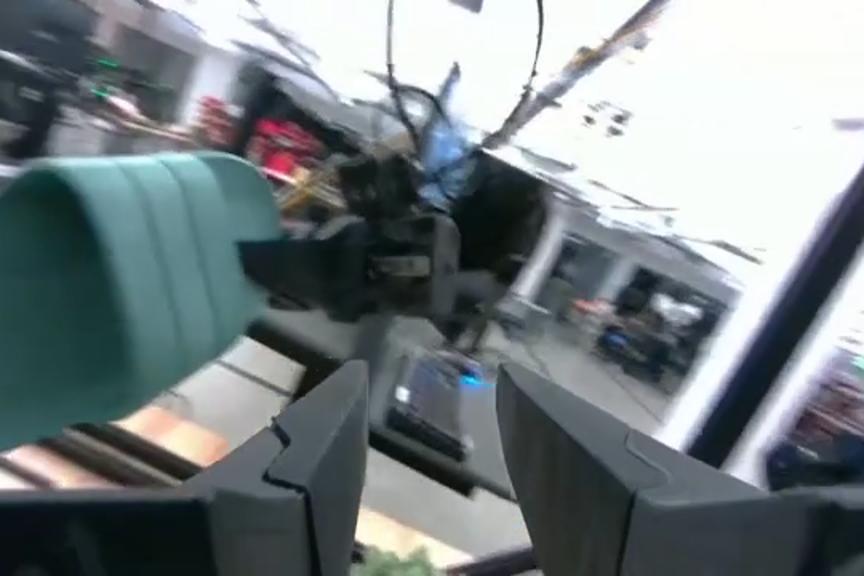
Question: Give the distance from the end effector fingertips to the teal slide. Report lengths in millimeters.
Answer: around 185mm

